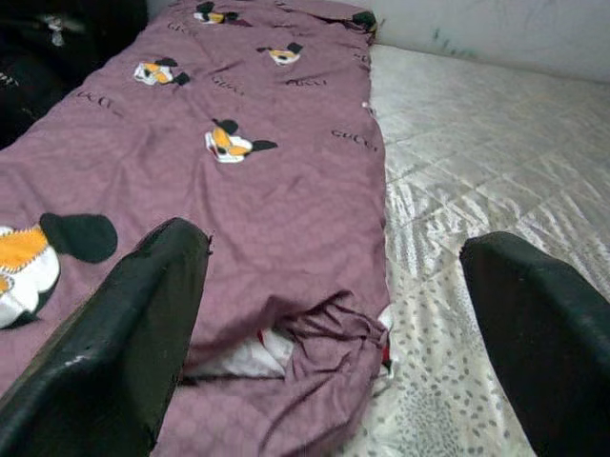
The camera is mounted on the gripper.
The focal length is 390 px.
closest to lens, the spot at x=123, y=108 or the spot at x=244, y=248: The spot at x=244, y=248.
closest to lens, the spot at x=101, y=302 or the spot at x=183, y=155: The spot at x=101, y=302.
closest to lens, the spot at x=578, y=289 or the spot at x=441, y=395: The spot at x=578, y=289.
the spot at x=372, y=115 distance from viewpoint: 0.848 m.
